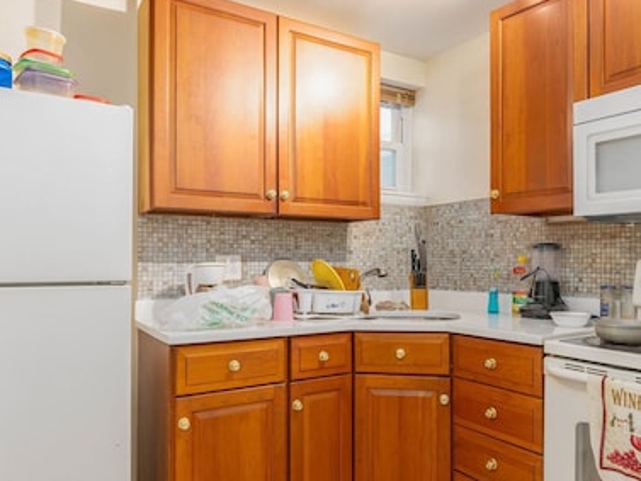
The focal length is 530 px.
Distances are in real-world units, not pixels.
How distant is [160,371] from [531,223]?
1.73 meters

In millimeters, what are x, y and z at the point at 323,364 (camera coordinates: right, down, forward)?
(21, 488, 2055)

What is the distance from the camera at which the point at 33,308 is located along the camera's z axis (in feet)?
5.10

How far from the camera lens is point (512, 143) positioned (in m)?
2.18

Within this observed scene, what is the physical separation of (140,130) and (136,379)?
3.50 feet

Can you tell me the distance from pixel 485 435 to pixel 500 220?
1.13m

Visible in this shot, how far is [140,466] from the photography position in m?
2.23

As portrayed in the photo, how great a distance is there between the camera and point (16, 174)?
154 cm

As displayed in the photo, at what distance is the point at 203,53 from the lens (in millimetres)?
2238

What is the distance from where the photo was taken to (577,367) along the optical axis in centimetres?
151

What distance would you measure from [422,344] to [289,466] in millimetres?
685

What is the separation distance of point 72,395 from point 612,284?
6.54 ft

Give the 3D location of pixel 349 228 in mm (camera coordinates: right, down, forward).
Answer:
(168, -61, 2865)

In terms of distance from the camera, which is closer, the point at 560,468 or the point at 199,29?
the point at 560,468

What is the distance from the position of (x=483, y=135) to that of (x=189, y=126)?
1.48m

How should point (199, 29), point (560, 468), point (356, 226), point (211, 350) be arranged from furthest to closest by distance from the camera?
1. point (356, 226)
2. point (199, 29)
3. point (211, 350)
4. point (560, 468)

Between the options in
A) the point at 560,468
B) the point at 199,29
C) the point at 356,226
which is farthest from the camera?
the point at 356,226

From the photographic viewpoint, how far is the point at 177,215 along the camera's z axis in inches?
95.7

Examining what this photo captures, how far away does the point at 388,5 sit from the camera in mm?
2512

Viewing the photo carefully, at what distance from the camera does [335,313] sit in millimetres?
2352

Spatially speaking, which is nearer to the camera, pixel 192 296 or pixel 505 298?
pixel 192 296

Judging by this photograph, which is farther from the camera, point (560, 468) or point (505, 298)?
point (505, 298)

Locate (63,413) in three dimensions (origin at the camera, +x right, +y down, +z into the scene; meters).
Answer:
(-0.73, 0.50, 1.58)
